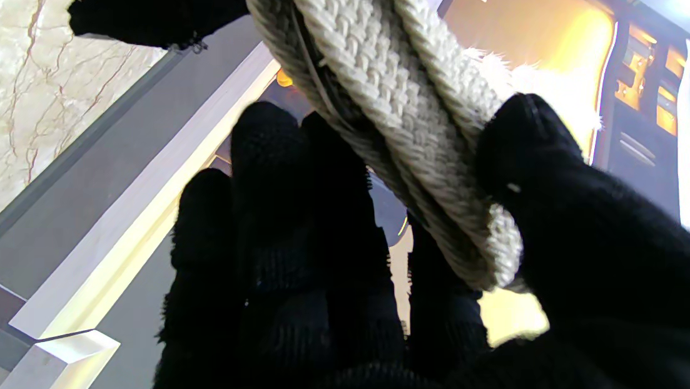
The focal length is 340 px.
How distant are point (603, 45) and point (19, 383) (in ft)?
3.474

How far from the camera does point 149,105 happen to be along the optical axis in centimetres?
43.9

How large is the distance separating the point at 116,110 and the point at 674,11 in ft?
4.088

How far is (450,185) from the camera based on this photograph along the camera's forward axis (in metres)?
0.090

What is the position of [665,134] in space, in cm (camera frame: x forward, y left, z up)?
(64.6, -63.0, 11.8)

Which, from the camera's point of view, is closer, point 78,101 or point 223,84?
point 78,101

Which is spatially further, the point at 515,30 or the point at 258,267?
the point at 515,30

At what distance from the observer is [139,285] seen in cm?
35.9

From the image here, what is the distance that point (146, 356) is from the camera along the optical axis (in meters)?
0.338

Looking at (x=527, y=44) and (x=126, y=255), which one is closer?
(x=126, y=255)

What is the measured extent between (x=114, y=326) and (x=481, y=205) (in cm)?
38.7

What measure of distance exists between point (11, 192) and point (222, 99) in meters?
0.244

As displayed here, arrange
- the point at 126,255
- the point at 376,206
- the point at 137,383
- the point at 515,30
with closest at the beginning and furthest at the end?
the point at 137,383 < the point at 126,255 < the point at 376,206 < the point at 515,30

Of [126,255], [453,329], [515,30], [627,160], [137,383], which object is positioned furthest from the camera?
[515,30]

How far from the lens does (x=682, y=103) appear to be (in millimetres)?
698

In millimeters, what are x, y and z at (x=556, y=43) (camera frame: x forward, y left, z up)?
(673, -427, 304)

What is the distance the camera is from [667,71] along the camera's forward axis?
0.729 metres

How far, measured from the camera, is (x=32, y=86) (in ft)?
1.010

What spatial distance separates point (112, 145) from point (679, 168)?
0.928 metres

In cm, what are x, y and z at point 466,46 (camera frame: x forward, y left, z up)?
(60.5, -21.9, 26.5)

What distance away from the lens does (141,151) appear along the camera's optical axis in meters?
0.414

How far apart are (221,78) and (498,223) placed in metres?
0.467

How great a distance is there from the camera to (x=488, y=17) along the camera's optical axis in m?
0.652
